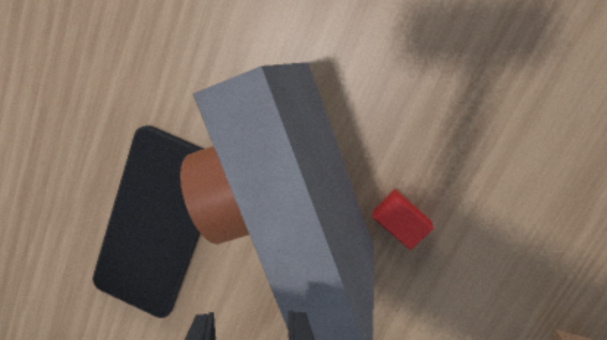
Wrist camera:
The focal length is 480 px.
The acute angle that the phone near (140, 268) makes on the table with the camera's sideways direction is 68 degrees.
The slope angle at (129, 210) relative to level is 0 degrees.
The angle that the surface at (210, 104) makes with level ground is 0 degrees.
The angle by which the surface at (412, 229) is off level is 0 degrees.
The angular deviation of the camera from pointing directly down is 15 degrees.
